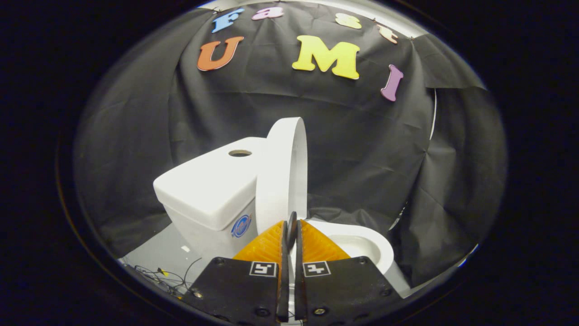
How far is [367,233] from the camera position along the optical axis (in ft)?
1.510

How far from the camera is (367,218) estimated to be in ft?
3.460

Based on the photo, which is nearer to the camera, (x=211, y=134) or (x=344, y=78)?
(x=344, y=78)

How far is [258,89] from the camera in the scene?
76.5 cm

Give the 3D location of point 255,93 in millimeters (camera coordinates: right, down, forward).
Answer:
(-234, -514, 774)

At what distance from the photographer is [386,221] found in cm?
102.8

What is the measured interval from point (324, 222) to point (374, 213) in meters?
0.808

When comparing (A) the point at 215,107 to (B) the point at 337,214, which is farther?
(B) the point at 337,214

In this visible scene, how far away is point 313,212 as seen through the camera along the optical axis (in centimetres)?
114.9

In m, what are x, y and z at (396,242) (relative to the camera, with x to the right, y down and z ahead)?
(0.901, 0.771, 0.852)

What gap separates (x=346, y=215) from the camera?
1.114m

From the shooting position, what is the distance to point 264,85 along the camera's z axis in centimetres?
75.1

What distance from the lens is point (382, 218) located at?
104.1cm

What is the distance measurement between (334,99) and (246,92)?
1.792 ft

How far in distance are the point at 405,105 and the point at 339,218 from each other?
1.139 m

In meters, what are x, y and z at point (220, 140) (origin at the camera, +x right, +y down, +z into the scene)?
(-0.509, -0.198, 0.905)

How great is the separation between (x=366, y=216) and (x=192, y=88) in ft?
5.967

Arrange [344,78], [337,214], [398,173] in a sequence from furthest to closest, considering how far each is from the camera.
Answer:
[337,214] > [398,173] > [344,78]

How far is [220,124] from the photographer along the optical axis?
2.819 ft

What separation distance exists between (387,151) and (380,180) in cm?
25.4

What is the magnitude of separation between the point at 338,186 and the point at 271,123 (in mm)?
688

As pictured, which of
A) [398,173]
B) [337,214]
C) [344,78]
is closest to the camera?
[344,78]

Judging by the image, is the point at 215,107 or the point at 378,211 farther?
the point at 378,211
